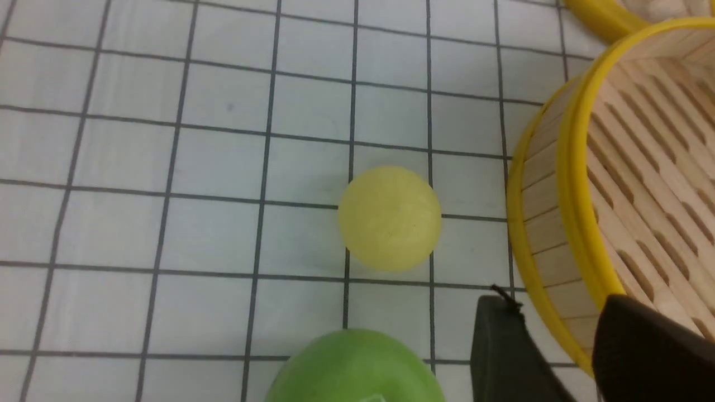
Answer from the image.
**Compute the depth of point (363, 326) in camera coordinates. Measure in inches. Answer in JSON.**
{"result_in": 10.5}

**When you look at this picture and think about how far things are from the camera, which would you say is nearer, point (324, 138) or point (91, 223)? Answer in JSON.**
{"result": "point (91, 223)"}

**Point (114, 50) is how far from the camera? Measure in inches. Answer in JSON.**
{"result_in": 11.3}

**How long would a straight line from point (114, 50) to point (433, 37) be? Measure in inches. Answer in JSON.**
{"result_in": 7.7}

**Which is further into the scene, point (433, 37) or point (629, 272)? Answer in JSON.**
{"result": "point (433, 37)"}

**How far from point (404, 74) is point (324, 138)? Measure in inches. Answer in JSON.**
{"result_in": 2.8}

